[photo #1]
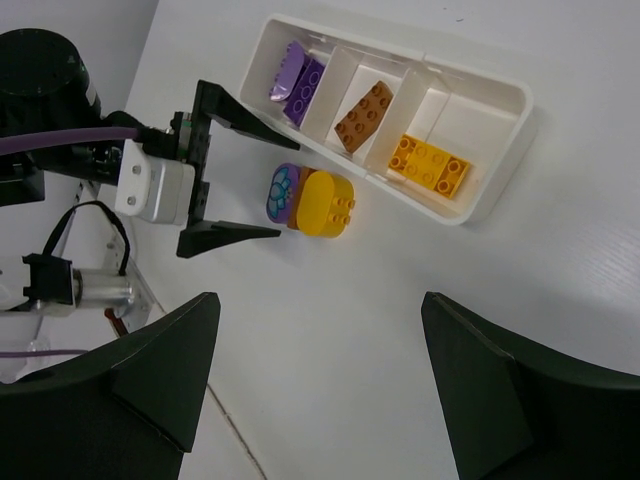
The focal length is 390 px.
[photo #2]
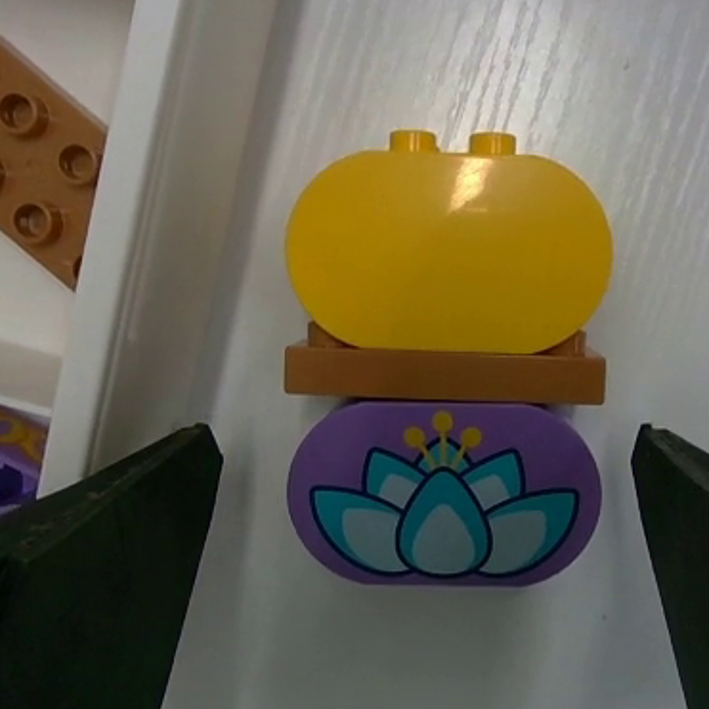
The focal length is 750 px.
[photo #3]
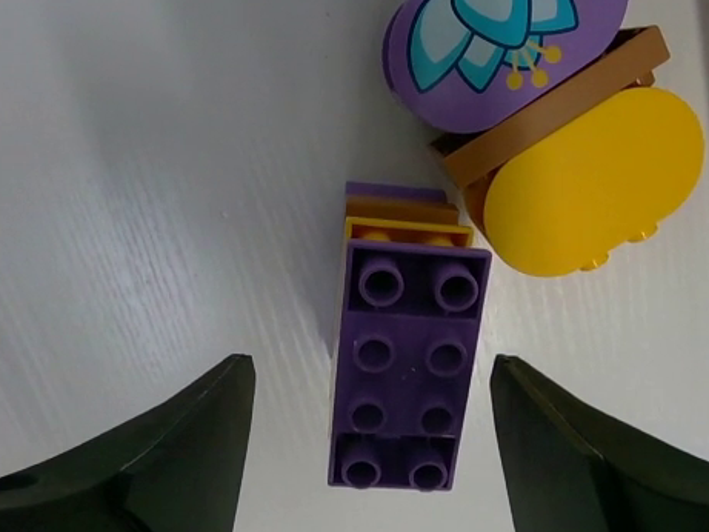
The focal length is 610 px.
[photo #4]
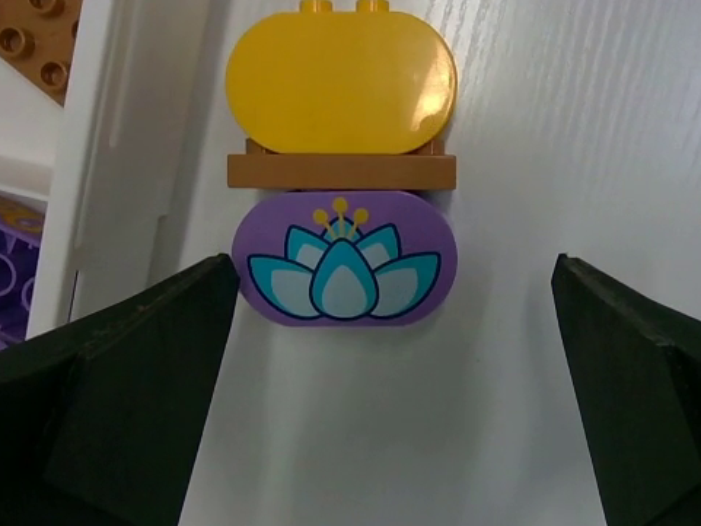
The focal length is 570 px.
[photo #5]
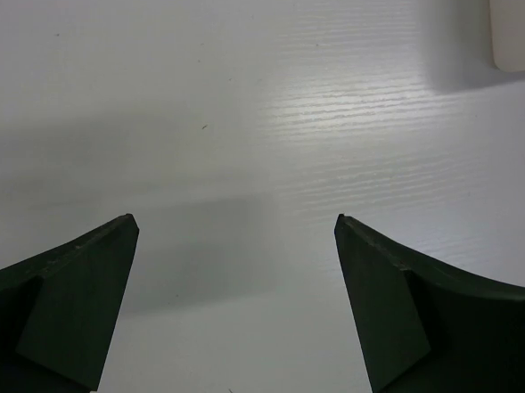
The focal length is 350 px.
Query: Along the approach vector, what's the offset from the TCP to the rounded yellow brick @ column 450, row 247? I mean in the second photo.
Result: Along where the gripper points, the separation between its tips and the rounded yellow brick @ column 450, row 247 is 2.6 centimetres.
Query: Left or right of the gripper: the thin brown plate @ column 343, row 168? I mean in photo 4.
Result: To center on the thin brown plate @ column 343, row 168, the arm must translate left.
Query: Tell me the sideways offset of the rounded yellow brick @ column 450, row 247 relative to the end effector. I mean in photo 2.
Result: The lateral shift required before the jaws line up with the rounded yellow brick @ column 450, row 247 is 0.6 centimetres right.
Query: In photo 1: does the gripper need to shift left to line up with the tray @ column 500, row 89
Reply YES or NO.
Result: NO
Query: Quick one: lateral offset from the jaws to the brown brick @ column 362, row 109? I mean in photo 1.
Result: The side offset from the fingertips to the brown brick @ column 362, row 109 works out to 3.8 centimetres right.
